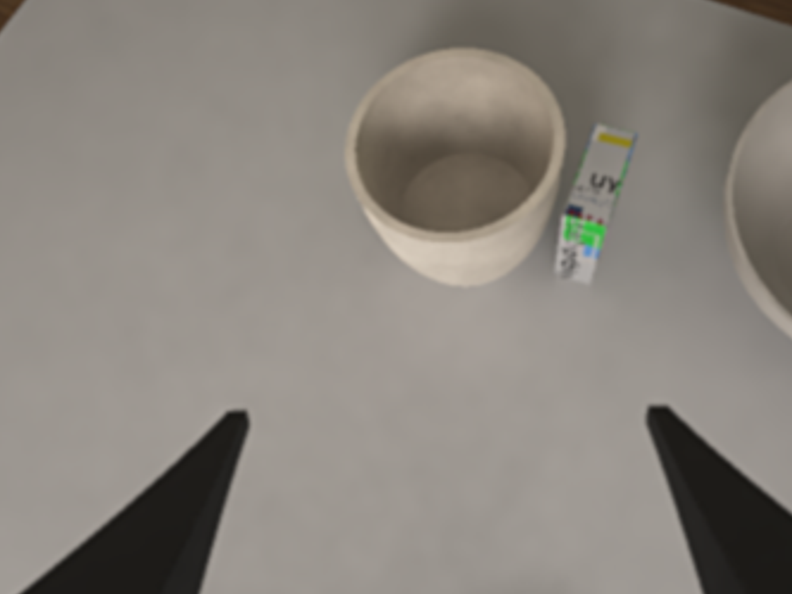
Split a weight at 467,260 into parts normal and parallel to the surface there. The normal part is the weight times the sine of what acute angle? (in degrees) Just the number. 3
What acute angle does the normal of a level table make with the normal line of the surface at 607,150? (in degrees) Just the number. 0
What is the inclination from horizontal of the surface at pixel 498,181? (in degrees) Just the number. 0
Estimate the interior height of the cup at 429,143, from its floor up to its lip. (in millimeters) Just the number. 71
